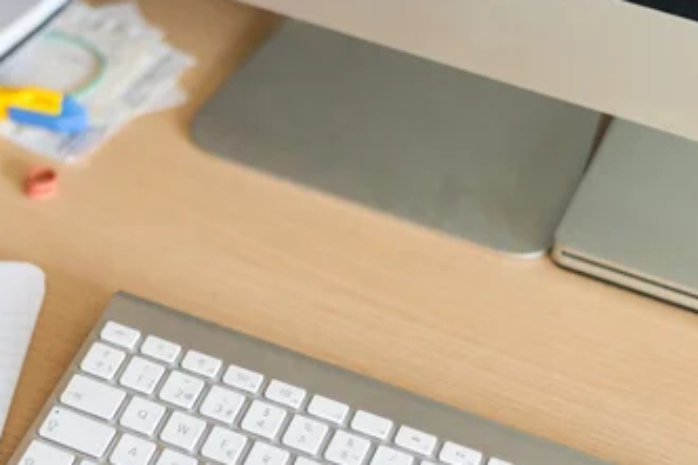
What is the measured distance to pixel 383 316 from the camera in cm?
65

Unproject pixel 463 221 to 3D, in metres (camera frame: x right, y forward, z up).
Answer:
(0.05, 0.68, 0.01)

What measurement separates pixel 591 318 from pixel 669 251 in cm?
5

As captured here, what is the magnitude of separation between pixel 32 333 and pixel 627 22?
11.4 inches

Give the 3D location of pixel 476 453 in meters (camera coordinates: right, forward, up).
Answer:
(0.05, 0.57, -0.09)

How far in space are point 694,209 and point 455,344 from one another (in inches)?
5.6

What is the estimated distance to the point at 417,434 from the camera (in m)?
0.58

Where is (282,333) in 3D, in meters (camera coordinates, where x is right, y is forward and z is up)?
(-0.03, 0.63, -0.04)

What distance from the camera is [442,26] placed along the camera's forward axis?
65 centimetres

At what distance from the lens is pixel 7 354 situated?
60 centimetres

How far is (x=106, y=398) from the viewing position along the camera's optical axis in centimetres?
58

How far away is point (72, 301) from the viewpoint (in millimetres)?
633

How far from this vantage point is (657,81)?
0.62 meters

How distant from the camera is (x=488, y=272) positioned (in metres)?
0.67

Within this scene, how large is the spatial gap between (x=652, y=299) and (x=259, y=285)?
18 centimetres

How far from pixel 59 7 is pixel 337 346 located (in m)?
0.28

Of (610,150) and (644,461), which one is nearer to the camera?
(644,461)

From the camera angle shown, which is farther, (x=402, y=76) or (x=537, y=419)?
(x=402, y=76)

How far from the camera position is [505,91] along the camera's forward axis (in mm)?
755

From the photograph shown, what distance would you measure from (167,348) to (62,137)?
0.17 m

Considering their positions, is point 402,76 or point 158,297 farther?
point 402,76
